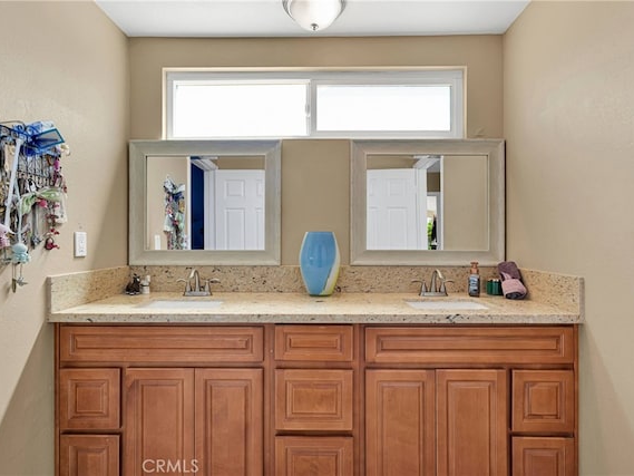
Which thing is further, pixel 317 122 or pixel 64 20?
pixel 317 122

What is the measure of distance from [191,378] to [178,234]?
93cm

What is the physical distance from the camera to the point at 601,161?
4.97 ft

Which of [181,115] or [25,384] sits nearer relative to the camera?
[25,384]

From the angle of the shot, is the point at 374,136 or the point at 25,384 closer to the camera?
the point at 25,384

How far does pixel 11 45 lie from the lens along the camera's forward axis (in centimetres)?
142

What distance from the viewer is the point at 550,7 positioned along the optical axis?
184 centimetres

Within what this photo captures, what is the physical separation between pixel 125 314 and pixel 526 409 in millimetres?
1693

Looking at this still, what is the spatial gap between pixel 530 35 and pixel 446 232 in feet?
3.49

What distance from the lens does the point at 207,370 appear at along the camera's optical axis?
1.68 metres

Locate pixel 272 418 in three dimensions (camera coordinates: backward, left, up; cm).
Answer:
(-168, 19, -75)

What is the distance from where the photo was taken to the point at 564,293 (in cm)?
175

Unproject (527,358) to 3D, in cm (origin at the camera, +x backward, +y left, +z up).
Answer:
(-169, -87, -50)

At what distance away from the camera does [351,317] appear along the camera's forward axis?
1.68 m

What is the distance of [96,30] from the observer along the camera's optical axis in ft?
6.54

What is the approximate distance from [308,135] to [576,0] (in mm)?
1363

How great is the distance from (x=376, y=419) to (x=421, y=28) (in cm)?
203

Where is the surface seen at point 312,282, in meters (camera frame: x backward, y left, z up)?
(-2.14, 0.02, -0.23)

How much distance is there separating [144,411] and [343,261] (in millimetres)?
1235

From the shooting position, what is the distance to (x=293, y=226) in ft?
7.67

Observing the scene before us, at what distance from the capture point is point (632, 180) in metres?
1.36
